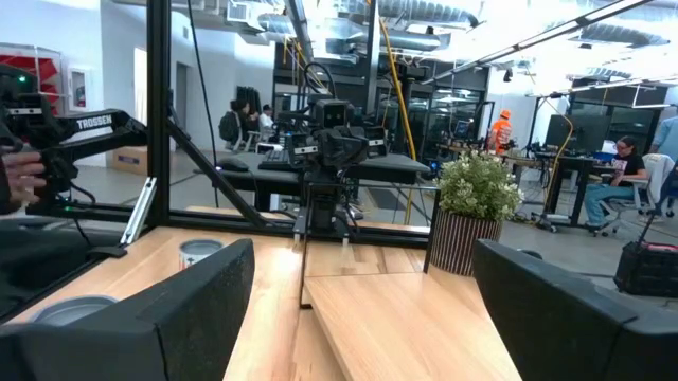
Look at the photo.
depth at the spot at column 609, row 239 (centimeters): 388.1
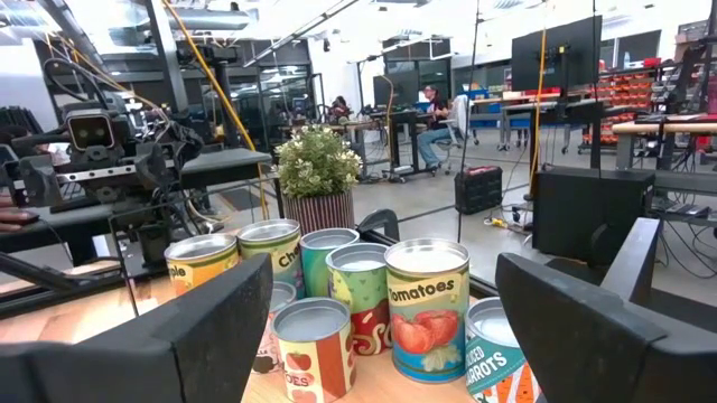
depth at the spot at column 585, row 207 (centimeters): 224.4
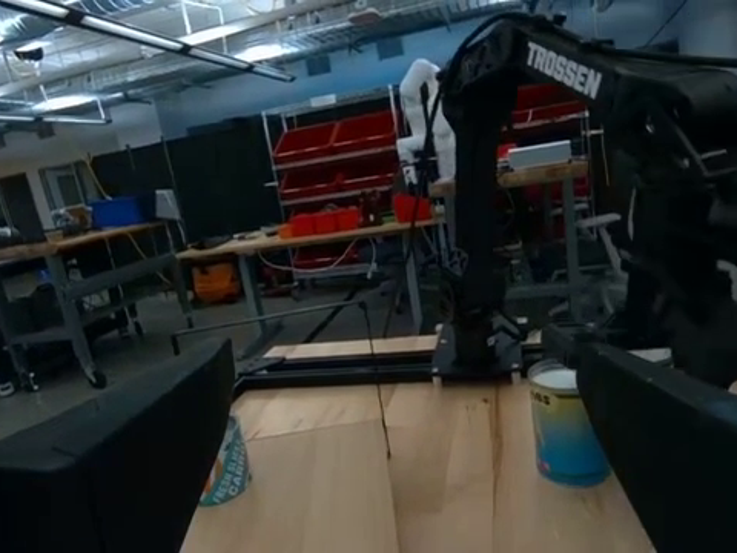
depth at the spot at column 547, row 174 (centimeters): 232.7
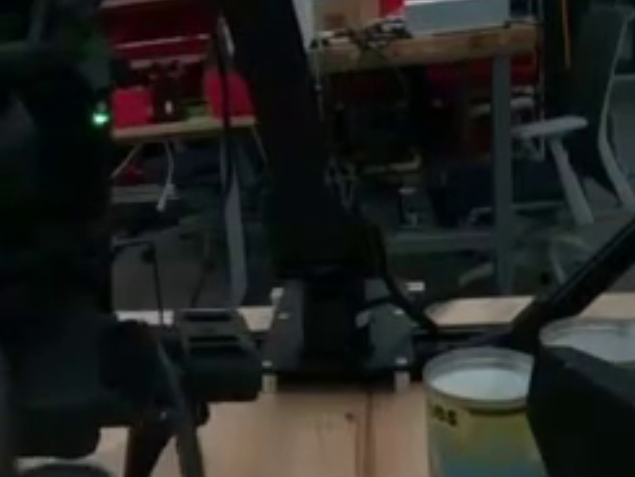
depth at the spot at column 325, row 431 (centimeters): 63.2
